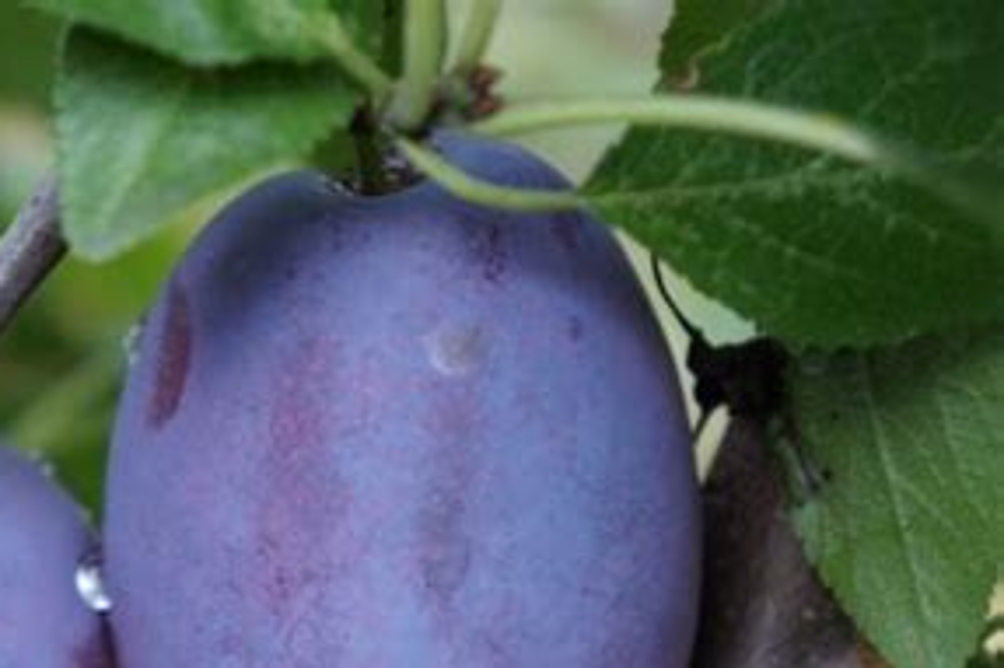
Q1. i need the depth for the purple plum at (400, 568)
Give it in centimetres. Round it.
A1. Somewhere near 26 cm.

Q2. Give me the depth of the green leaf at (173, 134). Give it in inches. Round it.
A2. The depth is 10 in.

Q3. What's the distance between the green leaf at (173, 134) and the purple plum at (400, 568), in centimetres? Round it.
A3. Approximately 3 cm.

